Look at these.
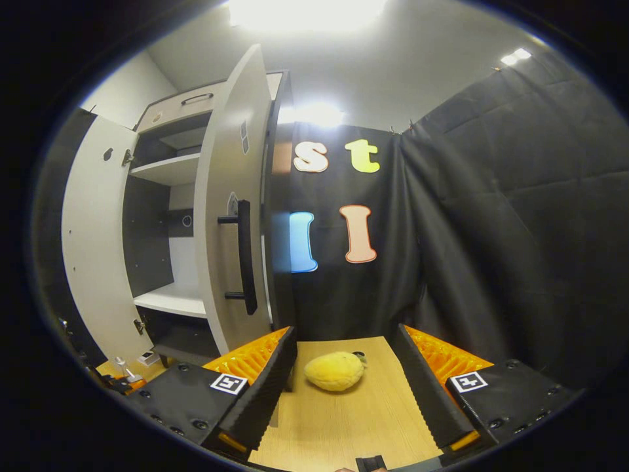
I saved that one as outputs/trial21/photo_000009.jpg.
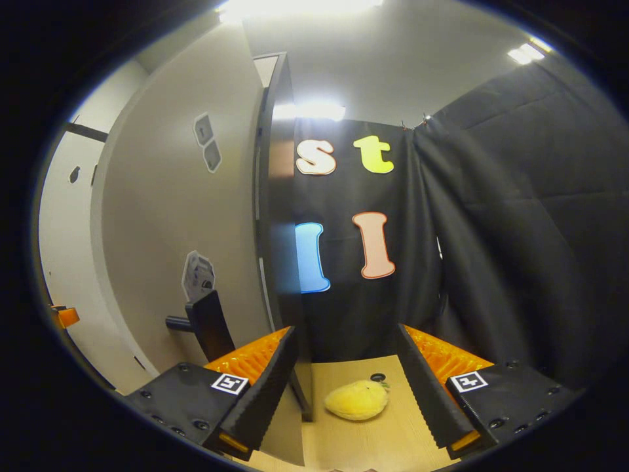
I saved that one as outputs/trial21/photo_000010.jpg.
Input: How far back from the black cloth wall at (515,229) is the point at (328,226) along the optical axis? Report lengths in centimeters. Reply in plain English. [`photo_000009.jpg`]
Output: From the viewpoint, the point at (328,226) is farther than the black cloth wall at (515,229) by approximately 55.5 centimetres.
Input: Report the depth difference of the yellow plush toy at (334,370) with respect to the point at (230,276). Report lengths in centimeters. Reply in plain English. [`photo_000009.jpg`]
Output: Seen from the camera, the yellow plush toy at (334,370) lies further off than the point at (230,276) by about 27.0 centimetres.
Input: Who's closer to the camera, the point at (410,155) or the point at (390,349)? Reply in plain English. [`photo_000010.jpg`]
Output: Checking the point at (410,155) against the point at (390,349), the one with less depth is the point at (390,349).
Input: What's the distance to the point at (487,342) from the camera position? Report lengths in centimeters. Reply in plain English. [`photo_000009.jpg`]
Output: From the look of it, the point at (487,342) is 47.7 centimetres from the camera.
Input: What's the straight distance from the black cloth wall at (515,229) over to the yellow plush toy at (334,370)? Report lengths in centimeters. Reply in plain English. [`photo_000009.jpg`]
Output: A straight line from the black cloth wall at (515,229) to the yellow plush toy at (334,370) would be 79.2 centimetres long.
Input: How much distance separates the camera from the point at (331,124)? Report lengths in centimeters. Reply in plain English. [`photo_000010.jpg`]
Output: The point at (331,124) has a depth from the camera of 102.6 centimetres.
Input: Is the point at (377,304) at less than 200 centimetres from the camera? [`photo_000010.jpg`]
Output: yes
